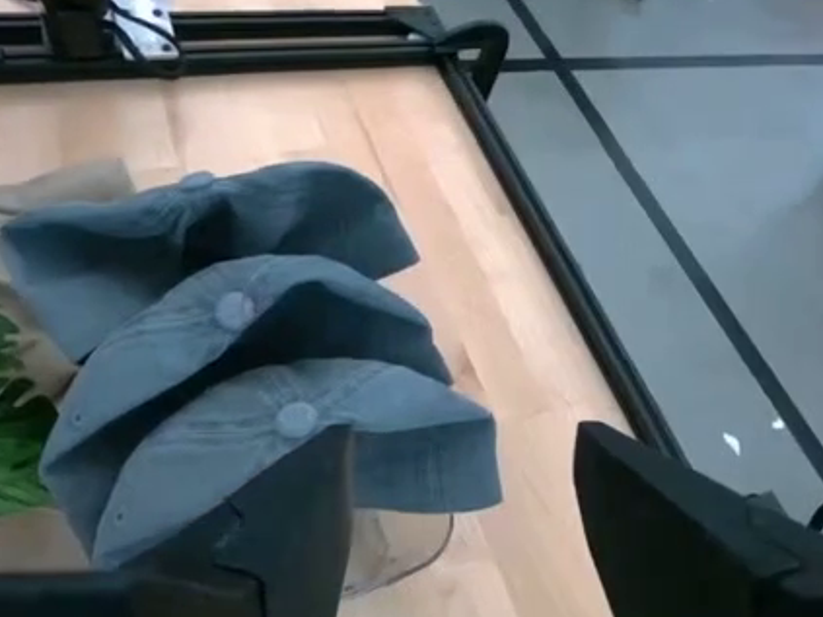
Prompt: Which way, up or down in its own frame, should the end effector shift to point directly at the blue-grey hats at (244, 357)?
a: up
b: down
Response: b

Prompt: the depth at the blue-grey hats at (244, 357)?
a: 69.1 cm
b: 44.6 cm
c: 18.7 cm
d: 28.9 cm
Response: d

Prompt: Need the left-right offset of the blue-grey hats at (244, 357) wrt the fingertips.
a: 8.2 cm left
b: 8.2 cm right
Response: a

